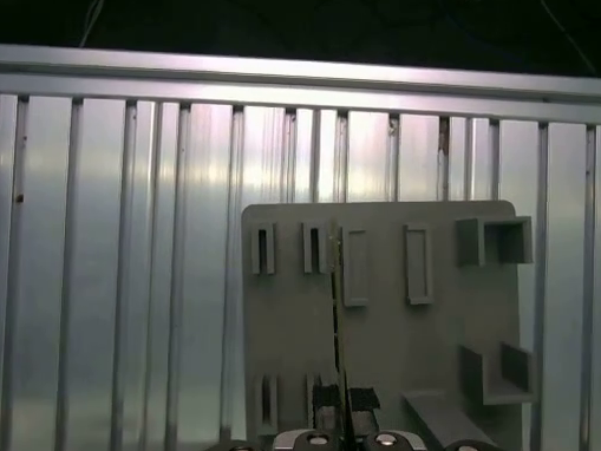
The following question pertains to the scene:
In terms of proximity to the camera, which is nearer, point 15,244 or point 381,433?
point 381,433

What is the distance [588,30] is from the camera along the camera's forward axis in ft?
3.934

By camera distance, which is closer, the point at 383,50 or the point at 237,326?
the point at 237,326

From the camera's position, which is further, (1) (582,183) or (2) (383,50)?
(2) (383,50)

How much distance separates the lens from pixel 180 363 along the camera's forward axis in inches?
13.63

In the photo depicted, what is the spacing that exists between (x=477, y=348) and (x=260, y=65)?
268 mm

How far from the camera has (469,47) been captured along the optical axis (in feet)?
3.853

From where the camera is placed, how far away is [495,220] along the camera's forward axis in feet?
1.022

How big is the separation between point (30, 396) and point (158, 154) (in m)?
0.200

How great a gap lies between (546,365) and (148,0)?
1179 mm

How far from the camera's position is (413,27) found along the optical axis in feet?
3.831

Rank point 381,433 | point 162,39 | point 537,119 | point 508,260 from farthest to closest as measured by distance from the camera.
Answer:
point 162,39, point 537,119, point 508,260, point 381,433

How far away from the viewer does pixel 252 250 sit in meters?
0.322

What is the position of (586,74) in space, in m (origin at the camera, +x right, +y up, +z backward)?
(0.745, 0.393, -1.191)

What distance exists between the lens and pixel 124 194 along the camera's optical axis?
35.2 cm

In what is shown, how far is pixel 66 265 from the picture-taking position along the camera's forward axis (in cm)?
34.8

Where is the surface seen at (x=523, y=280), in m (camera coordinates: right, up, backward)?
(0.173, -0.043, -0.357)

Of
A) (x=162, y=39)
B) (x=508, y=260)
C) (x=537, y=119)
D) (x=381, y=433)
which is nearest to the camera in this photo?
(x=381, y=433)

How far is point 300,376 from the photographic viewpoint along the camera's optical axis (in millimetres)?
339

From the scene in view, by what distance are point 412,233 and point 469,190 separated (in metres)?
0.063

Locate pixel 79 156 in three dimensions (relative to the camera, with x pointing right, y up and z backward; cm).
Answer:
(-16.5, 5.2, -35.2)

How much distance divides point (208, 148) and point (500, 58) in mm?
1073

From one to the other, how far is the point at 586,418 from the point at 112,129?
16.76 inches
